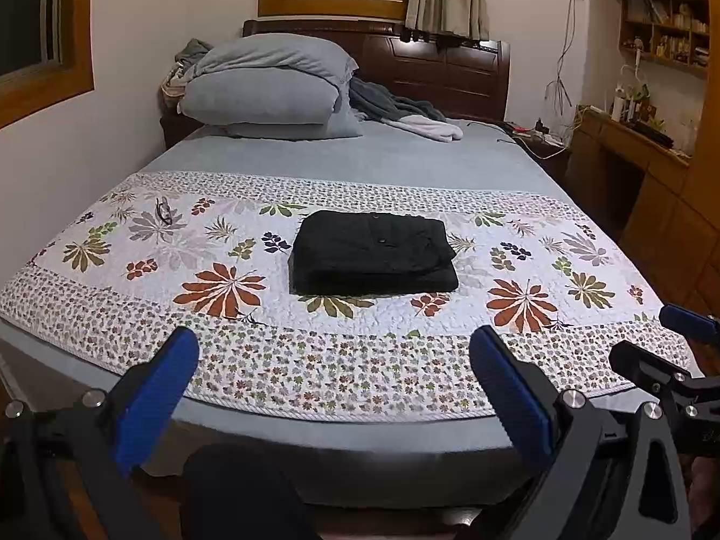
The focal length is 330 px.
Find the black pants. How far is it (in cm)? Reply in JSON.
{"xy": [374, 253], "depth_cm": 67.6}
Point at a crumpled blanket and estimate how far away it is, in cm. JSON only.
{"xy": [402, 110], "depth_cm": 160.9}
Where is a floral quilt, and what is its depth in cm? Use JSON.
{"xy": [208, 348], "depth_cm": 47.2}
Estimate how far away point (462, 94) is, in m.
1.885
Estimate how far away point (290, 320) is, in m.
0.550
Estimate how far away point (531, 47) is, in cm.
174.1
